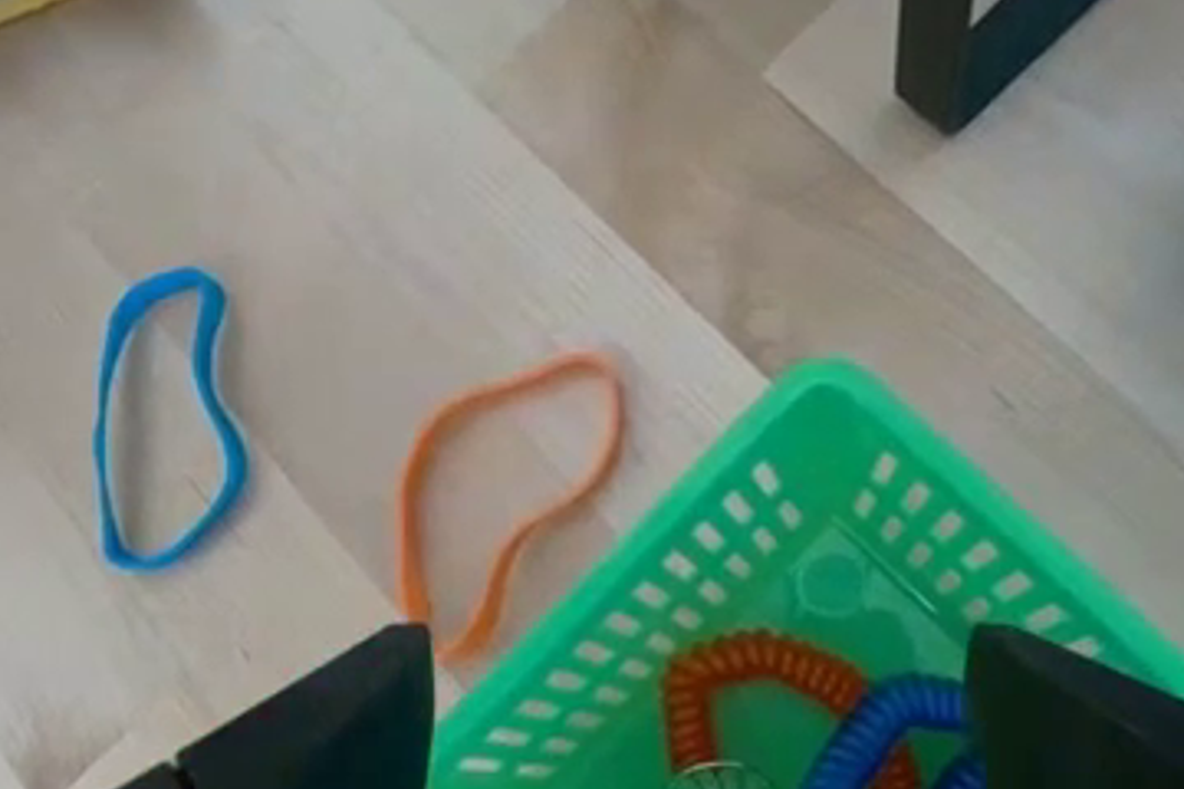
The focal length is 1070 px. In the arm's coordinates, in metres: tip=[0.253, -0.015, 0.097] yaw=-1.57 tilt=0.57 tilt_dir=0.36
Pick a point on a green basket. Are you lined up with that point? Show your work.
Green basket: pixel (656, 609)
Where the gripper would land: (785, 676)
Error right in the image ~ -0.021 m
Error up in the image ~ 0.012 m
Image right, in the arm's axes = (cos(yaw), sin(yaw)) = (cos(-1.57), sin(-1.57)) = (0.001, -1.000)
Image up, in the arm's axes = (-sin(yaw), cos(yaw)) = (1.000, 0.001)
Move = error right * image right + error up * image up = -0.021 * (0.001, -1.000) + 0.012 * (1.000, 0.001) = (0.012, 0.021) m
Target = tip + move = (0.253, -0.015) + (0.012, 0.021) = (0.265, 0.006) m
Length of the move = sqrt(0.012**2 + 0.021**2) = 0.024 m
Lined up (within 0.02 m)? 0.024 >= 0.02, so no
